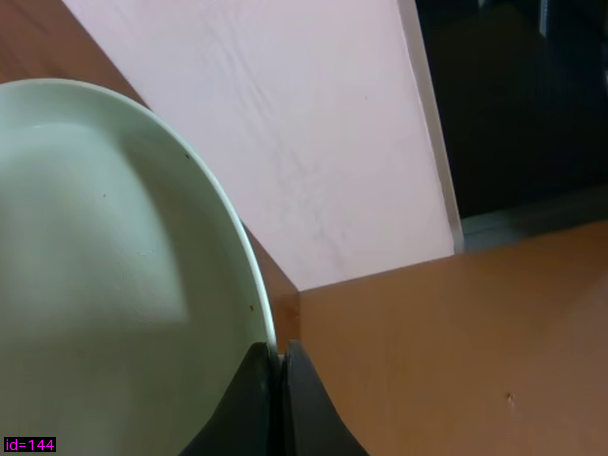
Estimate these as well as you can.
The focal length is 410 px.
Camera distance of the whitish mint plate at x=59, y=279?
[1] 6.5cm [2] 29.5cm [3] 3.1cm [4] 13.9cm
4
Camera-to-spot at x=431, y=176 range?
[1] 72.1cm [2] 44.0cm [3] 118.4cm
1
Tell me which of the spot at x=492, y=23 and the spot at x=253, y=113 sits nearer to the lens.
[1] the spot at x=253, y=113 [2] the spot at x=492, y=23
1
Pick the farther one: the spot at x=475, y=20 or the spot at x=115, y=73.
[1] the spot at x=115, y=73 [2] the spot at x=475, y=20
2
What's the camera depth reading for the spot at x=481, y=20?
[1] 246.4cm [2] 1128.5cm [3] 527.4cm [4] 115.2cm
4
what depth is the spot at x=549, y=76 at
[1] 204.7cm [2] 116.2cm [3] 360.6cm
2
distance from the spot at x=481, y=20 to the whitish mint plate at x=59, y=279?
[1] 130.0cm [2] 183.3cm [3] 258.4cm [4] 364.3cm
1
